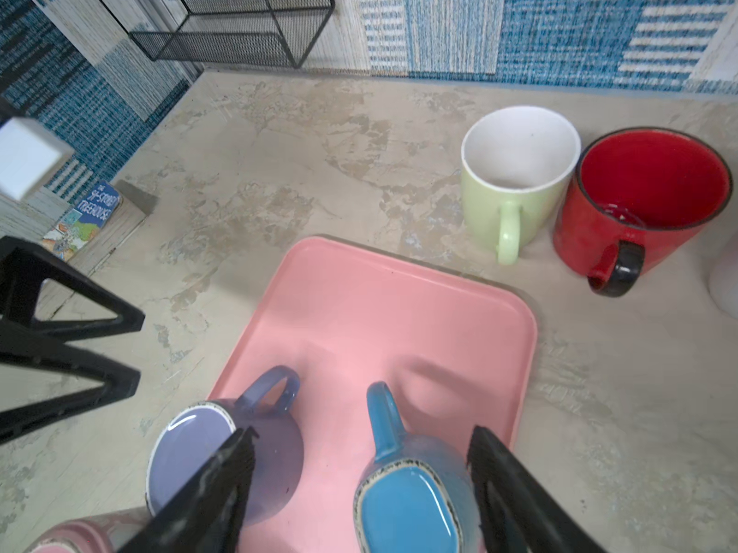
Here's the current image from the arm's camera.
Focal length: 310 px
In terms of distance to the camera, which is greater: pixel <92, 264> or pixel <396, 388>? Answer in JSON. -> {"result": "pixel <92, 264>"}
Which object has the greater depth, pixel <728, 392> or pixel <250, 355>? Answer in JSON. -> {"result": "pixel <250, 355>"}
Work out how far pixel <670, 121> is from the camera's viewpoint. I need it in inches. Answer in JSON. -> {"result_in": 13.1}
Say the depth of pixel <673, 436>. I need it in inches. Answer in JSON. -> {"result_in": 9.0}
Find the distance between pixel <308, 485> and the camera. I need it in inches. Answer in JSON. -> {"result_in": 10.5}
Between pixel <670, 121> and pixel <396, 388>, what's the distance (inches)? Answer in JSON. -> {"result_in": 15.2}
